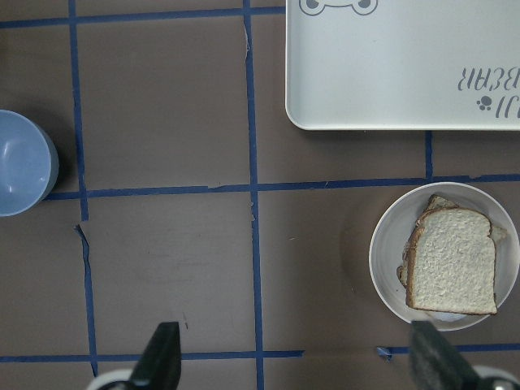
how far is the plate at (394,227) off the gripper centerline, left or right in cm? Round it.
Right by 17 cm
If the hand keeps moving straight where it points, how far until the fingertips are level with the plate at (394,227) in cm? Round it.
36 cm
